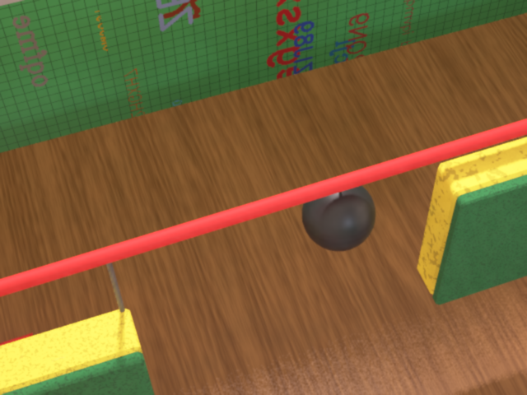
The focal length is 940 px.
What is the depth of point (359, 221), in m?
0.435
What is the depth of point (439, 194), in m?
0.456
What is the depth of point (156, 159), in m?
0.677
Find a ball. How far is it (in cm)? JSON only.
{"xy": [340, 219], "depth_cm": 43.2}
